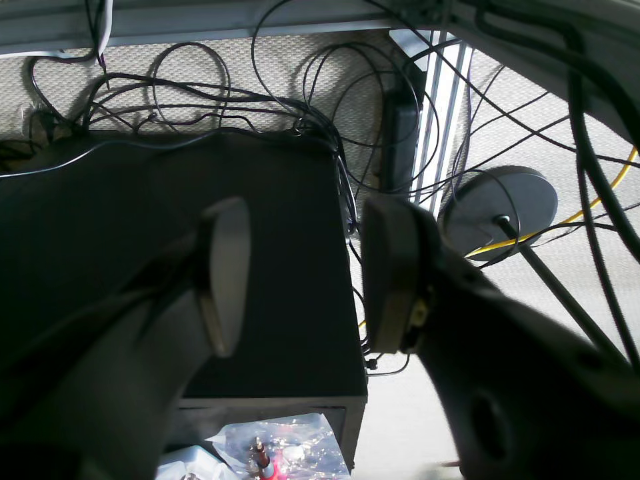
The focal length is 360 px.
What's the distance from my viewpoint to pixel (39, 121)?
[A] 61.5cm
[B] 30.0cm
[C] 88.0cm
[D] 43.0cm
A

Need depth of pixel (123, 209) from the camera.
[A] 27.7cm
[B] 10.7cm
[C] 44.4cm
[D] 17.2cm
C

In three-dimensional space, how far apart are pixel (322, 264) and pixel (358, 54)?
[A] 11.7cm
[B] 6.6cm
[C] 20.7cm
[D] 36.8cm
D

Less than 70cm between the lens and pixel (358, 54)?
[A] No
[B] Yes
B

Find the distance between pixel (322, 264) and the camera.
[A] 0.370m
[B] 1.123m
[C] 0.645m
A

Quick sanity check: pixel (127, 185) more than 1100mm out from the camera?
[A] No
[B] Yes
A

